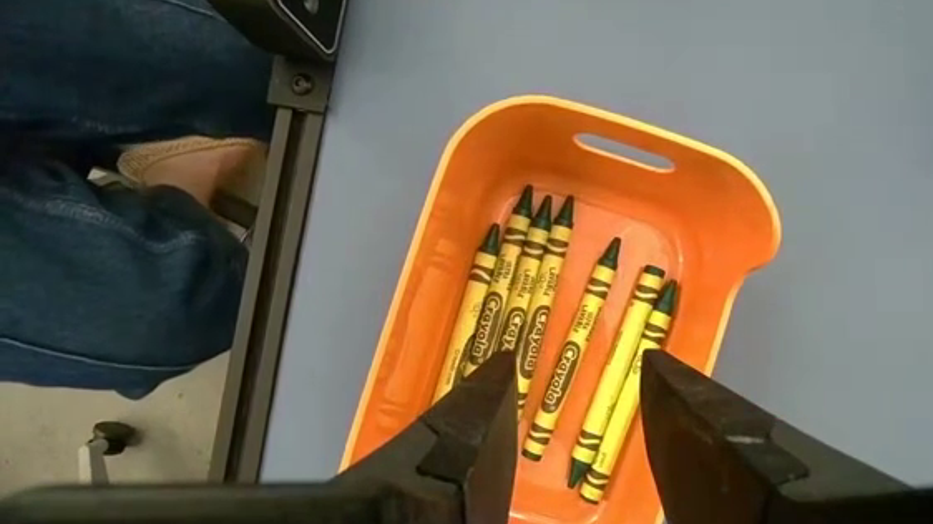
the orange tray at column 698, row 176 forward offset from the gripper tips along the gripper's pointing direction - 0.08 m
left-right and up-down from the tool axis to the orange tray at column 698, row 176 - Right: 0.04 m, up: 0.03 m
